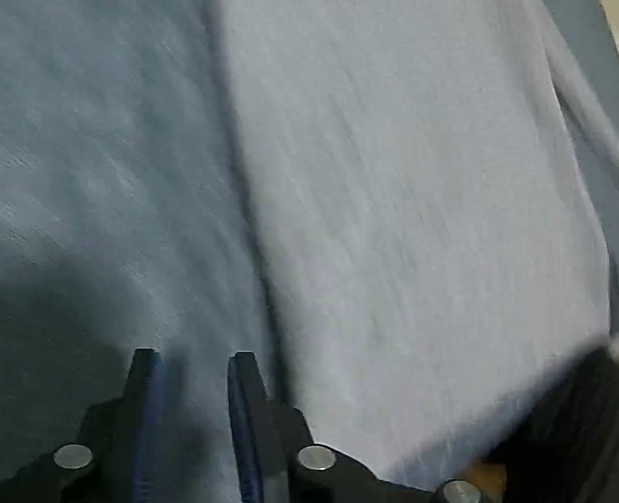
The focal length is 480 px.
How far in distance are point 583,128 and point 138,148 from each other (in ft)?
2.049

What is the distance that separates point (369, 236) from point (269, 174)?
5.8 cm

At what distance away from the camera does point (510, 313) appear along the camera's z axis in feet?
1.024

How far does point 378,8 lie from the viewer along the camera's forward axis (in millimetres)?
266

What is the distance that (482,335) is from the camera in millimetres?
280

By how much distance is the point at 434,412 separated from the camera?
24.0cm

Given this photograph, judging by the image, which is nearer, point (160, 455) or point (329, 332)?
point (160, 455)

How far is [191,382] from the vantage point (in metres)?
0.164

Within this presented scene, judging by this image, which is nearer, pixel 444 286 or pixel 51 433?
pixel 51 433

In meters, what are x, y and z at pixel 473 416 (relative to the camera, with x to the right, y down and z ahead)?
(0.105, 0.099, 0.272)

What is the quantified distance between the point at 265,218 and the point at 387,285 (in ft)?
0.230

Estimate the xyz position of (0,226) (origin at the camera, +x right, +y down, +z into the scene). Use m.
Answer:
(-0.094, -0.007, 0.125)

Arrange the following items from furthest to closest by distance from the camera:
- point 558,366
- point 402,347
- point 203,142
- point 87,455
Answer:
point 558,366 > point 402,347 > point 203,142 > point 87,455

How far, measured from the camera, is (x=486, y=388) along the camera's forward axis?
0.281 meters

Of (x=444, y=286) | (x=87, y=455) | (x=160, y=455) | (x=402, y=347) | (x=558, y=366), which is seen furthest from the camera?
(x=558, y=366)

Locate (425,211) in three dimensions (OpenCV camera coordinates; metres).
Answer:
(0.063, -0.021, 0.253)

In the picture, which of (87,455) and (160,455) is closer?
(87,455)

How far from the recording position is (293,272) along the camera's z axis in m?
0.191

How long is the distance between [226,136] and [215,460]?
124mm

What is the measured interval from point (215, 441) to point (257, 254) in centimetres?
7.4

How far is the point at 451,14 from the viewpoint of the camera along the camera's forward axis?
34.2 cm

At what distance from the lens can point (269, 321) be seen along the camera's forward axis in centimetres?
18.9

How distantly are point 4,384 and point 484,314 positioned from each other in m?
0.258
